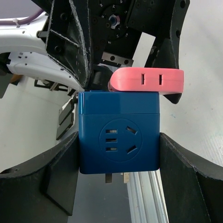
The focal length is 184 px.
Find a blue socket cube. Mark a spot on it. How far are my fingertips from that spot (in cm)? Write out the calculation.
Where the fingertips would meet: pixel (120, 136), depth: about 14.9 cm
Blue socket cube: pixel (119, 139), depth: about 12.8 cm
Ahead = object depth - fingertip depth = 12.8 - 14.9 = -2.1 cm
Right of the fingertips: about 0.0 cm
Down from the fingertips: about 0.0 cm
Straight-line distance = sqrt(ahead^2 + right^2 + down^2) = sqrt((-2.1)^2 + 0.0^2 + 0.0^2) = 2.1 cm
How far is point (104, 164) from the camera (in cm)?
12.9
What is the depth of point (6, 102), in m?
2.498
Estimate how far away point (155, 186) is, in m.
0.383
